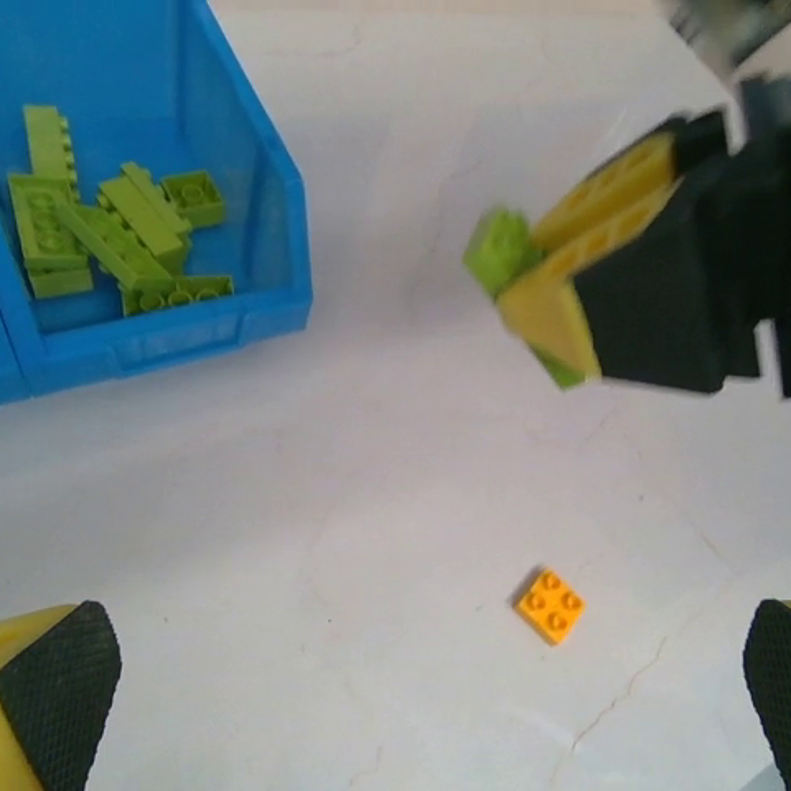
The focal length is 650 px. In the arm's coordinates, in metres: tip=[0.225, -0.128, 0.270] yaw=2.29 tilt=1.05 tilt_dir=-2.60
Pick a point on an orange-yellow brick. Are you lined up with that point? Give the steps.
Orange-yellow brick: pixel (551, 605)
Spot straight below the gripper: (264, 757)
Gap right in the picture ≈ 0.152 m
Gap up in the picture ≈ 0.080 m
Picture right, in the arm's axes = (cos(yaw), sin(yaw)) = (cos(2.29), sin(2.29)) = (-0.659, 0.752)
Picture up, in the arm's axes = (-sin(yaw), cos(yaw)) = (-0.752, -0.659)
Move = gap right × picture right + gap up × picture up = 0.152 × (-0.659, 0.752) + 0.080 × (-0.752, -0.659) = (-0.160, 0.062) m
New position = tip + move = (0.225, -0.128) + (-0.160, 0.062) = (0.065, -0.066) m
Distance to move = √((-0.160)² + 0.062²) = 0.172 m
Lined up (within 0.02 m)? 0.172 ≥ 0.02, so no
